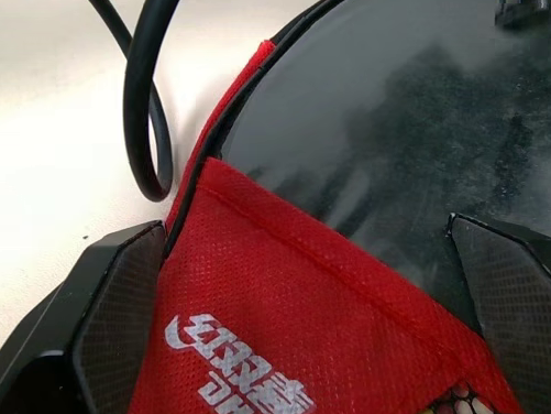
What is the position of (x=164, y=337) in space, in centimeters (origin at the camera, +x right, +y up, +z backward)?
(-2.4, -2.8, -9.2)

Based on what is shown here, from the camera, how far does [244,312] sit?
101 mm

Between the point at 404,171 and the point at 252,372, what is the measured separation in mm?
61

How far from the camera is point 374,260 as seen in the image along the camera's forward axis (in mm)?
105

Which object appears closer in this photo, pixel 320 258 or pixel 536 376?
pixel 536 376

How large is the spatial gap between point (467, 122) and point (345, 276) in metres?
0.06

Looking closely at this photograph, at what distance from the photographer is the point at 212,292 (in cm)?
10.0

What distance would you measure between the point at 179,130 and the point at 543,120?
0.12 m

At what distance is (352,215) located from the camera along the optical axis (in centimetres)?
10.7

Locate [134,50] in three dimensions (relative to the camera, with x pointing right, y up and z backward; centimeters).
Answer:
(-3.1, 3.4, -9.2)

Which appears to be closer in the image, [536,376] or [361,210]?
[536,376]

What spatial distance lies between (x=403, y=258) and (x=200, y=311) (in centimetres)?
5.0

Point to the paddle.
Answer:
(430, 119)

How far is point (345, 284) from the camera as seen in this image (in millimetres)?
105

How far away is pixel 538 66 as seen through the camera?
125mm

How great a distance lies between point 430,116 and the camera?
0.394 feet

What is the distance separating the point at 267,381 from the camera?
0.10 metres
